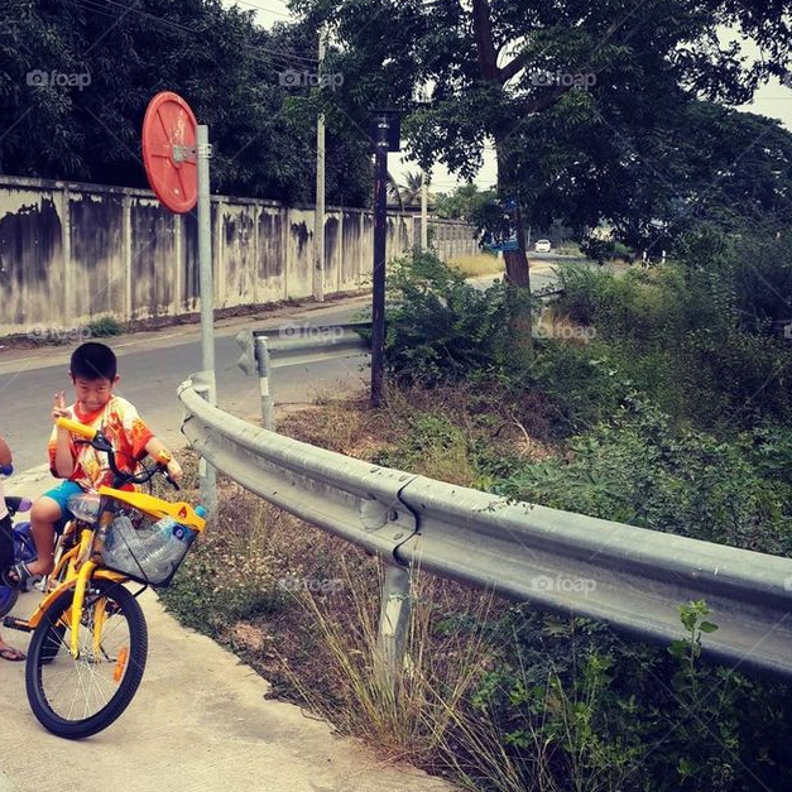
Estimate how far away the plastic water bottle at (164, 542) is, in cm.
343.2
